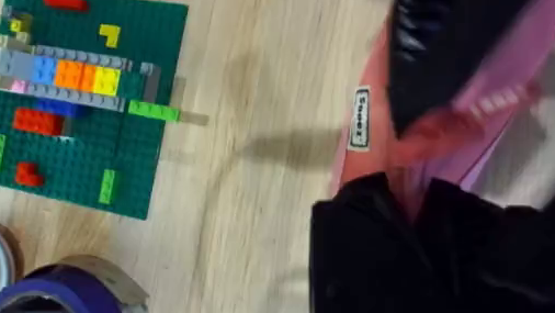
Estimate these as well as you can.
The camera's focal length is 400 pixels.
The camera sees the spot at 226,235 at a depth of 28.5 cm.
The camera sees the spot at 213,33 at a depth of 29.5 cm.
The camera sees the spot at 280,263 at a depth of 27.4 cm.
The camera sees the spot at 195,118 at a depth of 29.5 cm.
The camera sees the spot at 114,225 at a depth of 30.7 cm.
The camera sees the spot at 182,34 at a depth of 30.0 cm.
The spot at 369,8 and the spot at 226,235 are 18.5 cm apart.
